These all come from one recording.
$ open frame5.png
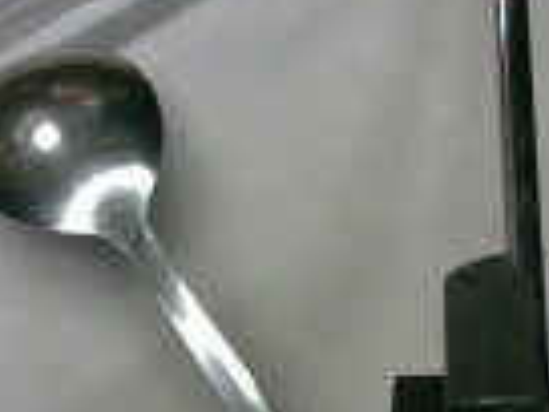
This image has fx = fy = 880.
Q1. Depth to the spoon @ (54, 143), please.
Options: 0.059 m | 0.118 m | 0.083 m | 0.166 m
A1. 0.166 m

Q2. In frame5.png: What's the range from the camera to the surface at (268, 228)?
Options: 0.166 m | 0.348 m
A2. 0.166 m

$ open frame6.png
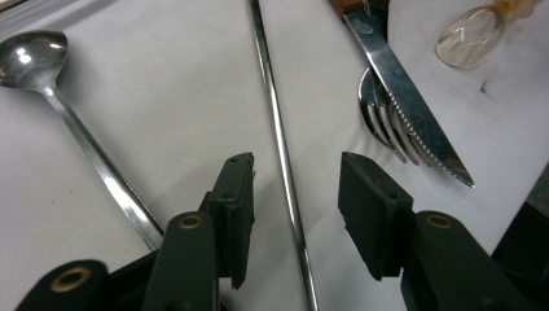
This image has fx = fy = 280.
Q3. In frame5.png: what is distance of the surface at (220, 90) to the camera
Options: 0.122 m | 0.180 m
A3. 0.180 m

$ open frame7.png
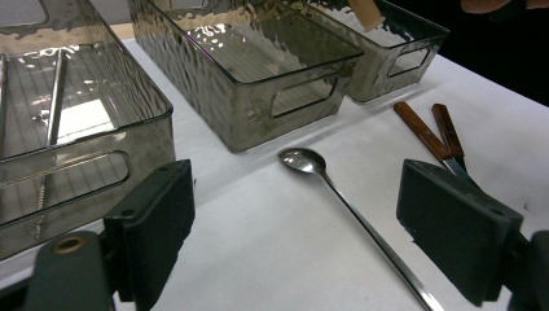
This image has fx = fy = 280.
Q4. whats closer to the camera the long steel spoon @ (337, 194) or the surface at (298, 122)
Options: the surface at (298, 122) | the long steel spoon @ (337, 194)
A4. the long steel spoon @ (337, 194)

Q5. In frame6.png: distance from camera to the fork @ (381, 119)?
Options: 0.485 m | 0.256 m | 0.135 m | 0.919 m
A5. 0.135 m

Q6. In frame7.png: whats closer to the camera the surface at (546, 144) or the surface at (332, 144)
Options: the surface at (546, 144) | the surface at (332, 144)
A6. the surface at (332, 144)

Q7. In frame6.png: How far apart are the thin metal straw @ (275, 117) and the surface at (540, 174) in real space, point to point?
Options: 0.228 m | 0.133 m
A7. 0.133 m

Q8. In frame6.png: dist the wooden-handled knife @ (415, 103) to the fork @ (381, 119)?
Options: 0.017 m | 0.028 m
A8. 0.017 m

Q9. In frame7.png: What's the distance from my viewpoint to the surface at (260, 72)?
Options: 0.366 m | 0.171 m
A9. 0.366 m

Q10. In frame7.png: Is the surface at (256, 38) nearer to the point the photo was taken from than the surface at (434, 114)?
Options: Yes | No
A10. No

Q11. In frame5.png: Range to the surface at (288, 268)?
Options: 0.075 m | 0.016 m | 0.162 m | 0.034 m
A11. 0.162 m

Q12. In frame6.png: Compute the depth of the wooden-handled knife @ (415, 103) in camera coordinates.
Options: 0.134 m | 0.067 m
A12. 0.134 m

